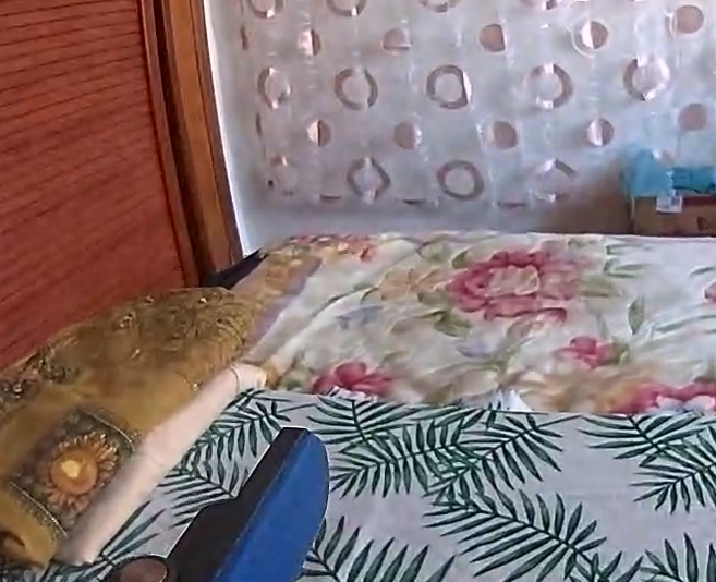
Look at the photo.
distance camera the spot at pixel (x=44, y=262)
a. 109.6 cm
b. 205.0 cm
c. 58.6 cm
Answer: a. 109.6 cm
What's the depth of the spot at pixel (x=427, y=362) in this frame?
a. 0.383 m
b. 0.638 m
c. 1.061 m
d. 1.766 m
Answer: c. 1.061 m
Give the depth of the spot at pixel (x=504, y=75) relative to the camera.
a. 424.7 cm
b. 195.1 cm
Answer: b. 195.1 cm
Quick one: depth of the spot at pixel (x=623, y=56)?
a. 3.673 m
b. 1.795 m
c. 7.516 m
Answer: b. 1.795 m
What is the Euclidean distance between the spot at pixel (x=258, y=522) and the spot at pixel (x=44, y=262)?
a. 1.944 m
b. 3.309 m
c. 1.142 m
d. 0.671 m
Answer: c. 1.142 m
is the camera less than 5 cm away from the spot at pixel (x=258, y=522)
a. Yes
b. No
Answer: b. No
